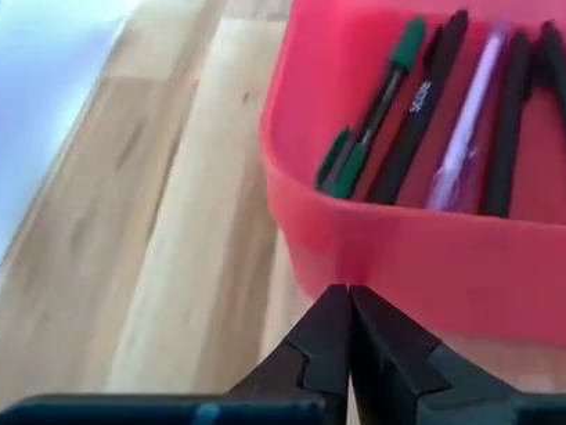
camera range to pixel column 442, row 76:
193 mm
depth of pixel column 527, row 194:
160 mm
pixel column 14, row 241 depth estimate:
161 mm
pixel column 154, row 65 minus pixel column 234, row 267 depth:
62 mm
